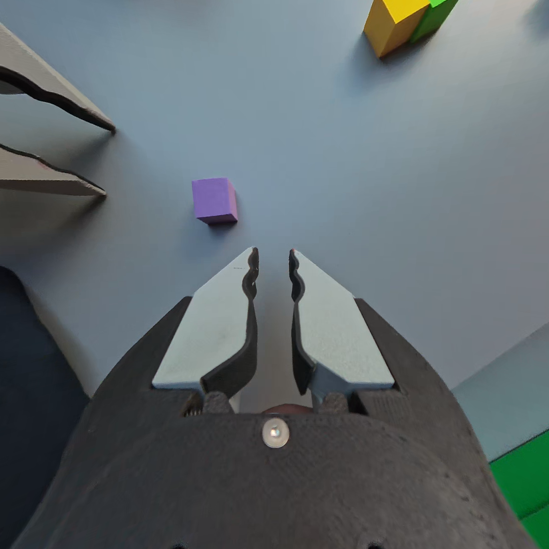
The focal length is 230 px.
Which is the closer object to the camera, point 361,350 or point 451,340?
point 361,350

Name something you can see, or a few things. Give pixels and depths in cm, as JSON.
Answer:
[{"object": "green block", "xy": [433, 17], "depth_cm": 15.9}, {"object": "purple cube", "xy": [214, 200], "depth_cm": 15.6}, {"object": "yellow block", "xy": [392, 25], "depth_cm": 15.1}]

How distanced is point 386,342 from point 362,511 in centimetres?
4.6

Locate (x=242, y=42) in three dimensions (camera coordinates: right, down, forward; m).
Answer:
(-0.024, -0.178, 0.176)

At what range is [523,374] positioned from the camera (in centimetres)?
24.2

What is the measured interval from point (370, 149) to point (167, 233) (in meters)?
0.171

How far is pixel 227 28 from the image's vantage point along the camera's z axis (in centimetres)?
17.6

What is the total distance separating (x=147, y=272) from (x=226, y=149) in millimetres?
115

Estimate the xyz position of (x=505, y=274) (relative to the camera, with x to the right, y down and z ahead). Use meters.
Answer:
(0.178, 0.000, 0.178)

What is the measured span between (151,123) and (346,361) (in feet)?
0.707

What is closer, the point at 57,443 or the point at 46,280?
the point at 57,443

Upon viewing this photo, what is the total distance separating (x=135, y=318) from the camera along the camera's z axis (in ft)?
0.606

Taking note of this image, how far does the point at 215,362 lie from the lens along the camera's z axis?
68 mm

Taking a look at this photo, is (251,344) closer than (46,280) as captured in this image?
Yes

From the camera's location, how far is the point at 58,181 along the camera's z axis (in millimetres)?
146

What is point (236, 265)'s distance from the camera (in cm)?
11.7

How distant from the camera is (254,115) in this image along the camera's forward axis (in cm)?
17.8

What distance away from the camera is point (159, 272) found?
183 mm
